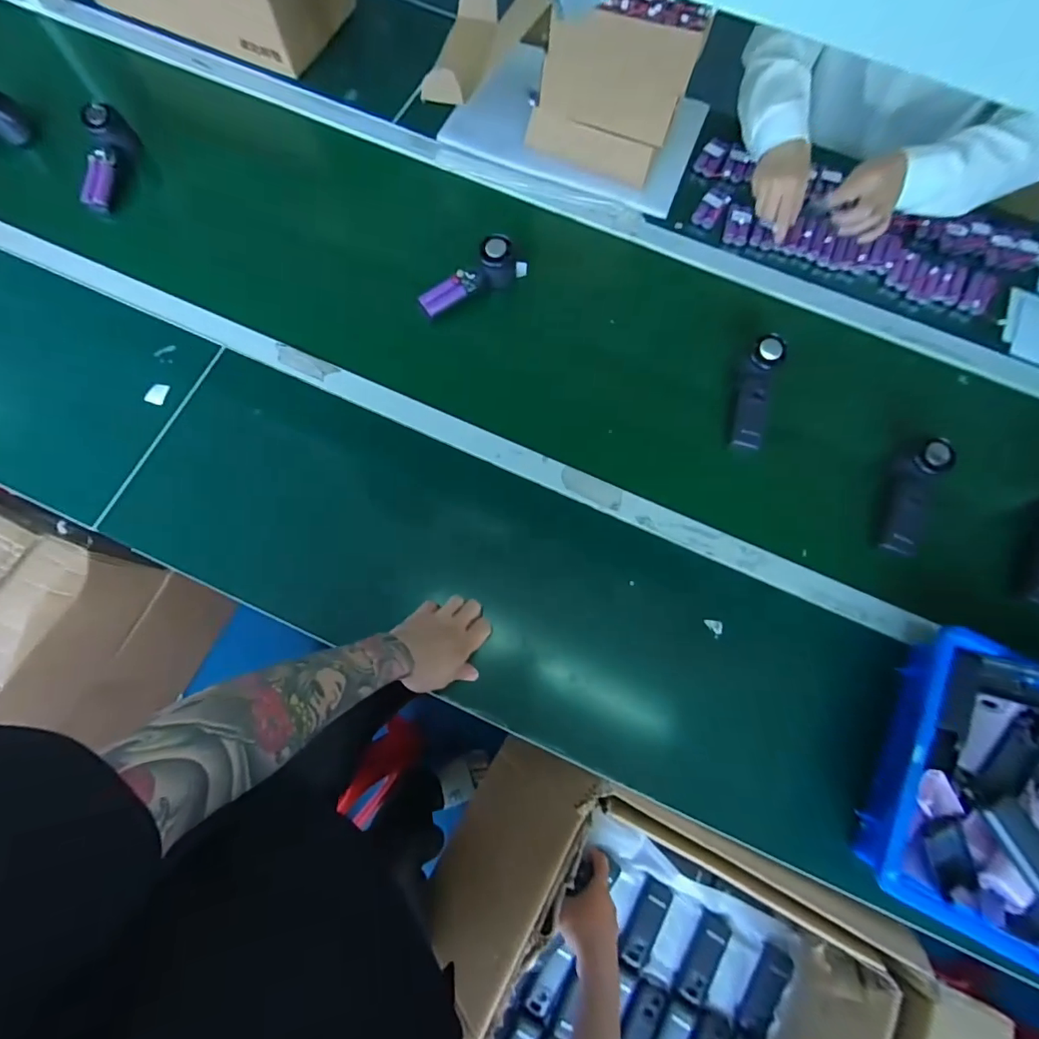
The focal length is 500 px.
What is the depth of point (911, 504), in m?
0.64
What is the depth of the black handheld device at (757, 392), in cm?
70.7
